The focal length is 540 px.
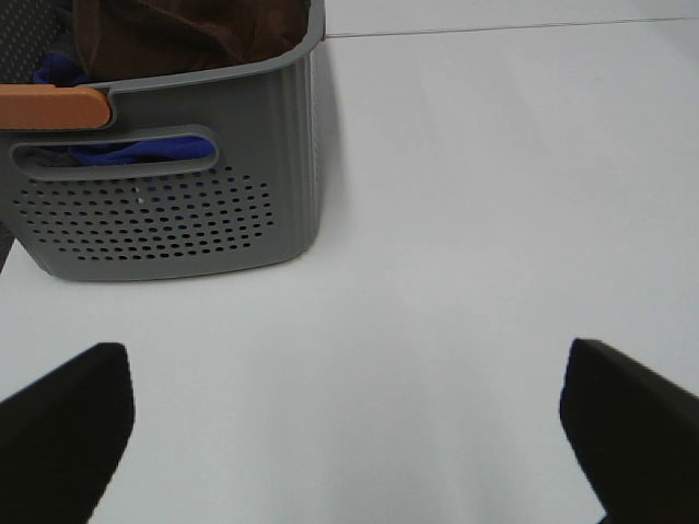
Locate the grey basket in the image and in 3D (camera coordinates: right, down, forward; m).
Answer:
[165, 218], at (-0.130, -0.031, 0.381)

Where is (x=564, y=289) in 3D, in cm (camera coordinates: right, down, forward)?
(17.1, 2.1, 43.3)

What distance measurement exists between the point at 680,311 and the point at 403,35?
0.46 meters

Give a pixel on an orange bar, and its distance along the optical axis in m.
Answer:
(49, 106), 0.291 m

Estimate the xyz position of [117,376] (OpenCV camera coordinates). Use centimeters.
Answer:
(-4.8, 2.4, 11.4)

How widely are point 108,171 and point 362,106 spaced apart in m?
0.32

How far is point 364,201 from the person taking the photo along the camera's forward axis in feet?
1.64

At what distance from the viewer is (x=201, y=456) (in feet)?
1.19

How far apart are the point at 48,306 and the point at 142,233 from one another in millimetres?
115

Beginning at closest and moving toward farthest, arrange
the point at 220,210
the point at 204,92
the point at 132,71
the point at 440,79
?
the point at 204,92
the point at 220,210
the point at 132,71
the point at 440,79

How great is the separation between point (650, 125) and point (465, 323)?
0.32 meters

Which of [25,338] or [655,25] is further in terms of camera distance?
[655,25]

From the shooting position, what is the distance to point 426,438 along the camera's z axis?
0.36 metres

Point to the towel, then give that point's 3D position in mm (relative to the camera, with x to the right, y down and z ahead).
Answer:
[187,25], at (-146, -213, 480)

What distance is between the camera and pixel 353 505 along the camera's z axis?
1.117 ft

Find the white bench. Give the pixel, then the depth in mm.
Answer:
(470, 218), 483 mm

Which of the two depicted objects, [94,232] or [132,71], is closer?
[94,232]

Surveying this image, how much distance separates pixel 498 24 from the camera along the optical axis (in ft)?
2.25

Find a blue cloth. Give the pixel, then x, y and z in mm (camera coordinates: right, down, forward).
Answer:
(121, 152), at (-147, -71, 348)

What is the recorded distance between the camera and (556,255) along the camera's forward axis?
454mm

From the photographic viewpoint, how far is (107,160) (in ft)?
1.16

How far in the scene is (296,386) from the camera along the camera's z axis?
38.9 cm
